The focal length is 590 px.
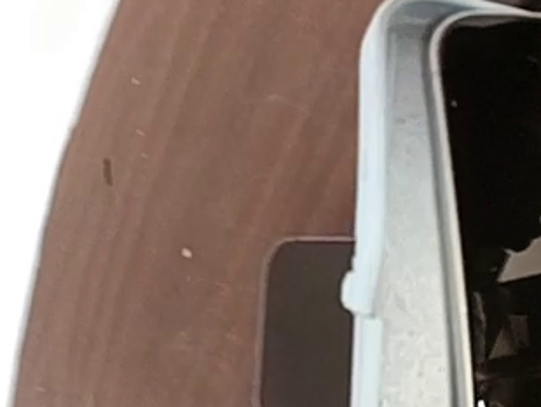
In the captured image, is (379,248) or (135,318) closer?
(379,248)

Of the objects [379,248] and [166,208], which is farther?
[166,208]

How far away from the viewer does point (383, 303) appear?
0.312 ft

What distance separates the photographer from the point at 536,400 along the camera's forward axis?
11.0 cm

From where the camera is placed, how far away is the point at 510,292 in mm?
116

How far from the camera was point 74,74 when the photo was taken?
14.20 inches

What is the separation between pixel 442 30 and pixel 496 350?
0.225 ft

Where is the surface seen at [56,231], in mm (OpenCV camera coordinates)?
(-135, 15, 354)

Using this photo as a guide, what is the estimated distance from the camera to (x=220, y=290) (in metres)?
0.255

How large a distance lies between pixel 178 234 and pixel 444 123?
187 mm

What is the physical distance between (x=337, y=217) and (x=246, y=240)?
0.047 meters

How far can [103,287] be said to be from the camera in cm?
31.5

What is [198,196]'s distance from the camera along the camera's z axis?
10.62 inches

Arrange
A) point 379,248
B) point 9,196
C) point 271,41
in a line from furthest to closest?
point 9,196
point 271,41
point 379,248

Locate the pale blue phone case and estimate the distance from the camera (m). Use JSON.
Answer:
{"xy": [409, 353], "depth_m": 0.093}

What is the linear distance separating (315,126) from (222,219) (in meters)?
0.060

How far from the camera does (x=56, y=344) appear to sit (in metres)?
0.347

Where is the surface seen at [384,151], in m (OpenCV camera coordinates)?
(0.021, -0.010, 0.105)
